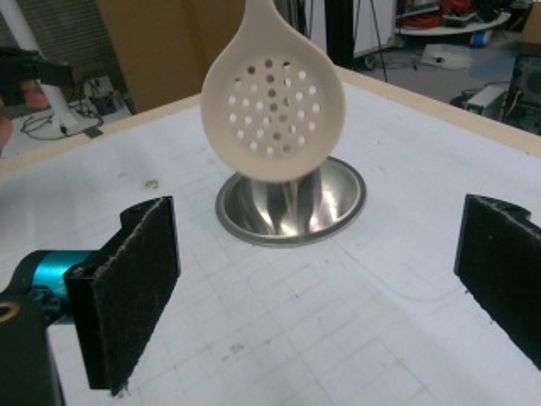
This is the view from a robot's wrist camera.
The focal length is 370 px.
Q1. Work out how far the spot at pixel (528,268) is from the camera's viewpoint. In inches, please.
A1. 2.8 in

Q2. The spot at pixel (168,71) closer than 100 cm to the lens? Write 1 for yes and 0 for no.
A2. 0

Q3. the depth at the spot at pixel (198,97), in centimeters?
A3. 65.9 cm

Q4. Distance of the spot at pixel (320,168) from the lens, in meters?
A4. 0.378 m

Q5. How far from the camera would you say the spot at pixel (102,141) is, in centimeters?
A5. 52.8 cm

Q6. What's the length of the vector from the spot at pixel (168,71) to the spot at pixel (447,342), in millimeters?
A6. 1913 mm

